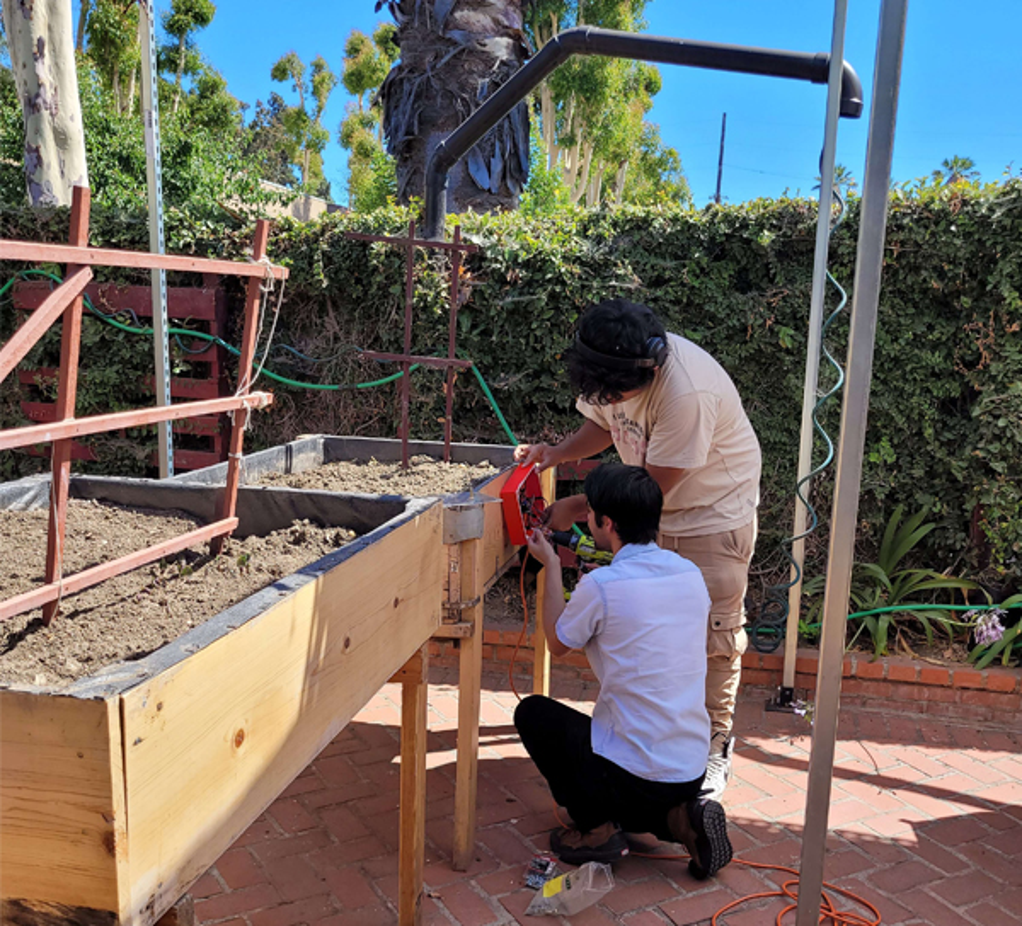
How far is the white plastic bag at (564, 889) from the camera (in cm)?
247.7
